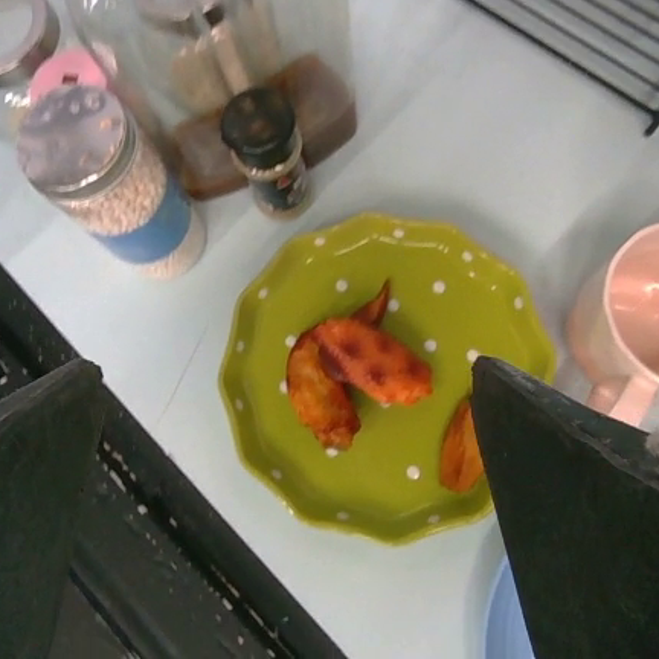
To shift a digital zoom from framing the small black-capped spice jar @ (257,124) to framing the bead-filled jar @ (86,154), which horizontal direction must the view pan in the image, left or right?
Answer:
left
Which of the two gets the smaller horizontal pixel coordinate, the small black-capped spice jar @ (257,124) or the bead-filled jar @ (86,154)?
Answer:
the bead-filled jar
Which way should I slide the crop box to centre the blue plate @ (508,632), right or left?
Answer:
right
